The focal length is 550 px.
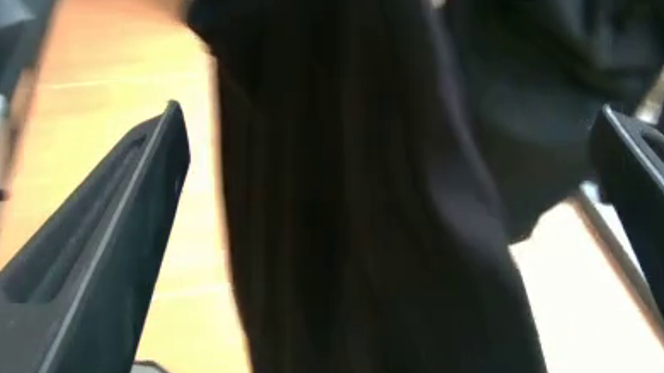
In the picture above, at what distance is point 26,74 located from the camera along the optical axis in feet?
1.584

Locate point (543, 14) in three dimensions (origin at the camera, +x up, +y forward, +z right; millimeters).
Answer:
(154, 476, 190)

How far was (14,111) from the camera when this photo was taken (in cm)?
46.6

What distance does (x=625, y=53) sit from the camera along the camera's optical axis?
1.629ft

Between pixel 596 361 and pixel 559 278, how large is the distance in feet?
0.681

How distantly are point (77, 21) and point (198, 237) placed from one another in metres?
1.033

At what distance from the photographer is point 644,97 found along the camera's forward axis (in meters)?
0.547

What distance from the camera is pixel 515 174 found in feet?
2.079

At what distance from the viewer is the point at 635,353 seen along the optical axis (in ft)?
3.958

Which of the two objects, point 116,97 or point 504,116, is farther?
point 116,97

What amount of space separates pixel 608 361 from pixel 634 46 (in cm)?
92.7

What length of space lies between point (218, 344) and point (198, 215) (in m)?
0.344

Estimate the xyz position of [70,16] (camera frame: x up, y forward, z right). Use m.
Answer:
(0.590, 1.880, -0.903)

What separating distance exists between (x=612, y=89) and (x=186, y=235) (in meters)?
1.040

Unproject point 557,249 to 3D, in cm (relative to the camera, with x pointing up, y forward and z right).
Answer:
(-15.9, 137.9, 57.0)

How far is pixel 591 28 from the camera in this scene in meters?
0.471

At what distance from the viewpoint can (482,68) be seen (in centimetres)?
55.5

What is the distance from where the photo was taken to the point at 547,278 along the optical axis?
1324 millimetres

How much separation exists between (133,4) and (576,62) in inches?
70.92
